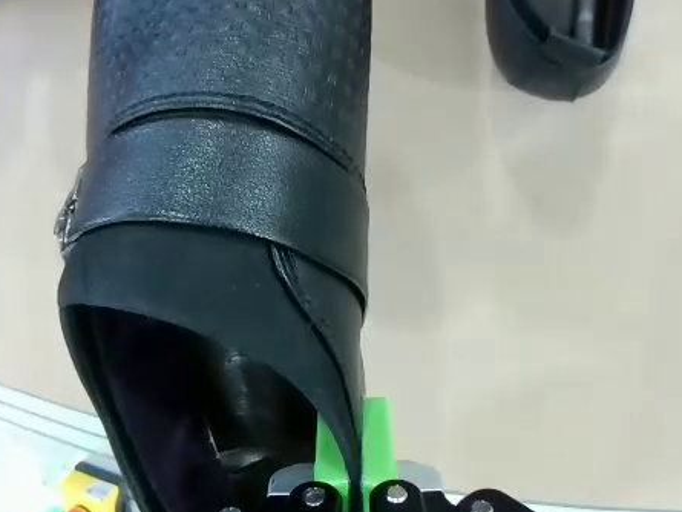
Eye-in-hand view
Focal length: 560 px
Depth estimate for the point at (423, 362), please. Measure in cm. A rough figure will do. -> 36
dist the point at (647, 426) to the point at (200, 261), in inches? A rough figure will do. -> 14
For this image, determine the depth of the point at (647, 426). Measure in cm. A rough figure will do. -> 33
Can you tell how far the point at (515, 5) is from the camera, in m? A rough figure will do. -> 0.21
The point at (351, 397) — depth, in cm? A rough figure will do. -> 11
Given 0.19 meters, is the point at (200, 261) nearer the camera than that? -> yes
